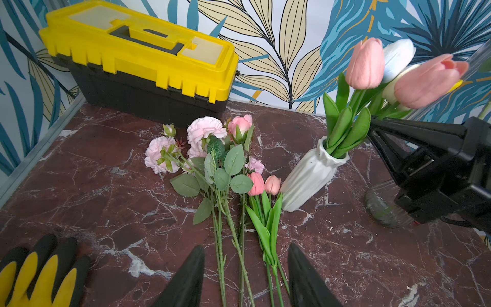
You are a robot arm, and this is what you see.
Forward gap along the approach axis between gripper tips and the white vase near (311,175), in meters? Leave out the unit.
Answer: 0.187
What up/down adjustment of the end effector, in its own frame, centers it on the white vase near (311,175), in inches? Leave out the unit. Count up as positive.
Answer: -3.1
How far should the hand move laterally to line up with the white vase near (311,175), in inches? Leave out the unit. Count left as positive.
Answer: -4.5
